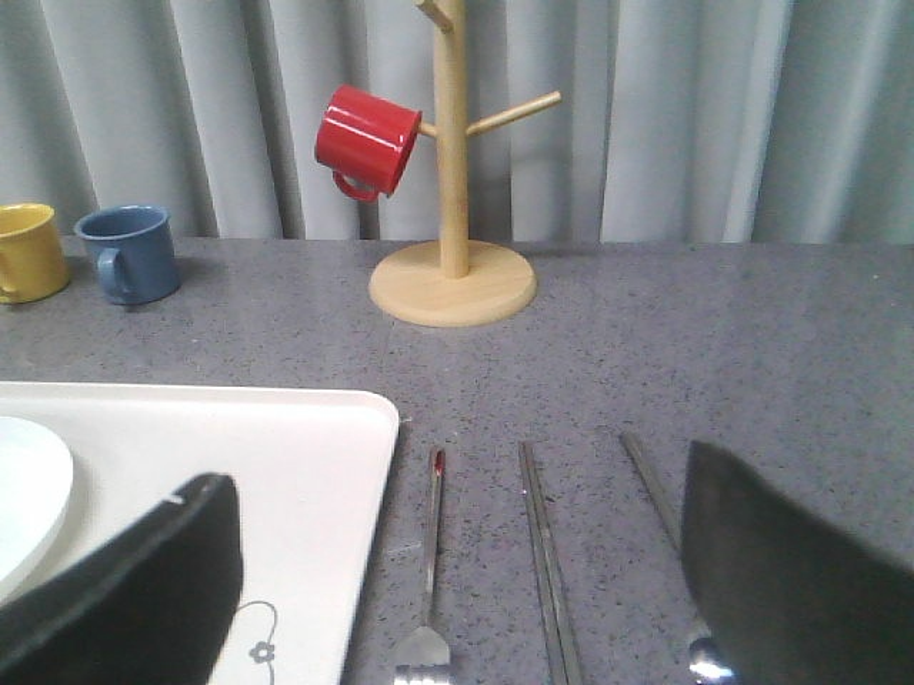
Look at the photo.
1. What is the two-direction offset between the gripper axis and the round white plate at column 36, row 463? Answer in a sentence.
To line the gripper up with the round white plate at column 36, row 463 in its own frame, it should move 255 millimetres to the left and 156 millimetres down.
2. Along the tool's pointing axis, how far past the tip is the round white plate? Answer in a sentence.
The approach depth from the fingertips to the round white plate is about 271 millimetres.
